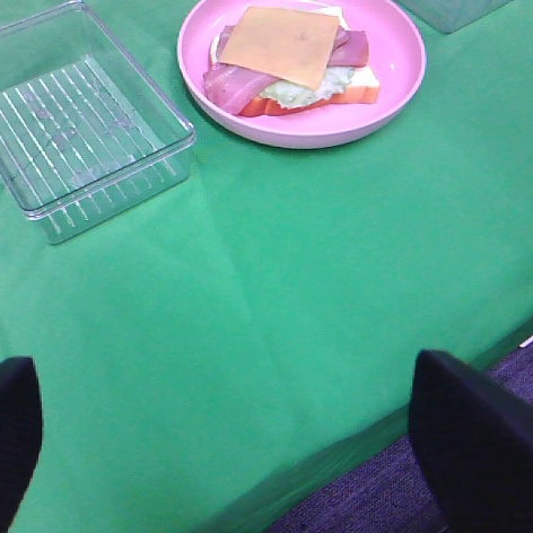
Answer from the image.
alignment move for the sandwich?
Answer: 56 mm right; 51 mm up
